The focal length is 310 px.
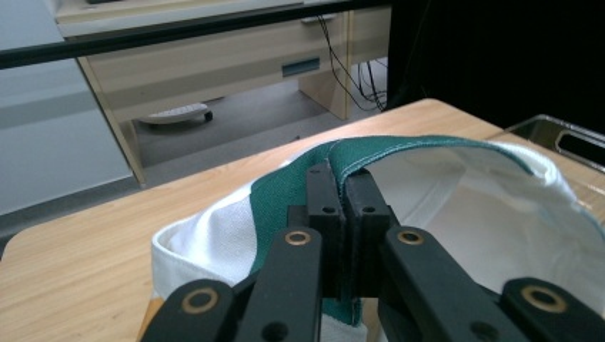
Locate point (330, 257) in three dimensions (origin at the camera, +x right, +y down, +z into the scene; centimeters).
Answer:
(0.7, 2.3, 8.1)

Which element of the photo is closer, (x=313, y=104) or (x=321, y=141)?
(x=321, y=141)

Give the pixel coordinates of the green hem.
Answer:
(398,146)

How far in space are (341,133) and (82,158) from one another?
1218 millimetres

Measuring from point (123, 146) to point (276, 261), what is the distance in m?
1.515

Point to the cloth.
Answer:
(284,205)

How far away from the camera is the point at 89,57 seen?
1156mm

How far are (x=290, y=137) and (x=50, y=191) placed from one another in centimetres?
113.1

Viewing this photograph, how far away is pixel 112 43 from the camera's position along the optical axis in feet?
2.892

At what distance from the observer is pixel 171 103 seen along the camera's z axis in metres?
1.387

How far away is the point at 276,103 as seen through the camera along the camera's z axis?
6.899ft

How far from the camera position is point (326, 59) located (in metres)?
1.621

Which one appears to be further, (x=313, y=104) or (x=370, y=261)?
(x=313, y=104)

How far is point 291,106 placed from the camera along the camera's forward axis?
2065 mm

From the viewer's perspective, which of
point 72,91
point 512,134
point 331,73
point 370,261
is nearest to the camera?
point 370,261

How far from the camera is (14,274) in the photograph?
1.231 ft

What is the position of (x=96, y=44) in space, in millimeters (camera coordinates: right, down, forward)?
(-583, -357, 866)

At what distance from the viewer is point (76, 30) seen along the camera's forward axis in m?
1.072

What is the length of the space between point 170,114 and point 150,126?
0.223 metres
